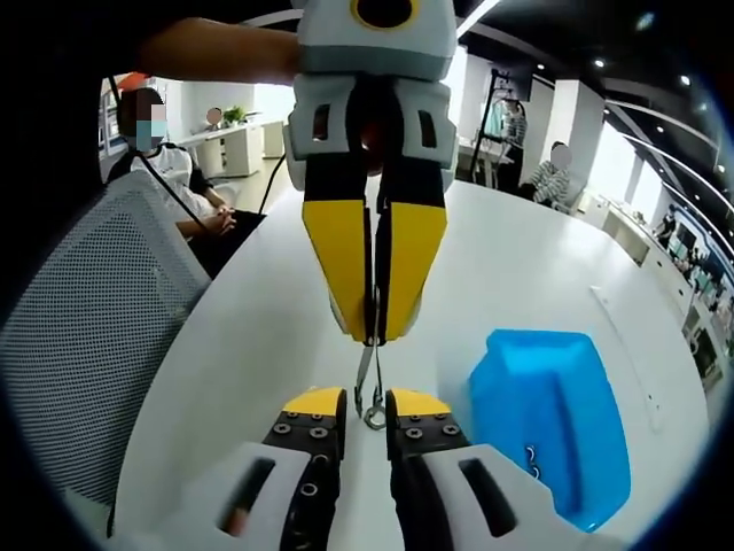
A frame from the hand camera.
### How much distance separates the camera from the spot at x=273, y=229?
32.6 centimeters

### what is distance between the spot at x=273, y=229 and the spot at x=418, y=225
29.6 centimeters

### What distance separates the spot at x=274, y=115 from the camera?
321.8 centimeters

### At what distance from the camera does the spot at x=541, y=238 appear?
42.1 centimeters

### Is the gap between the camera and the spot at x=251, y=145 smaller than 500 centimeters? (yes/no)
yes

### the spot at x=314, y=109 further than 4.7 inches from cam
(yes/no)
no

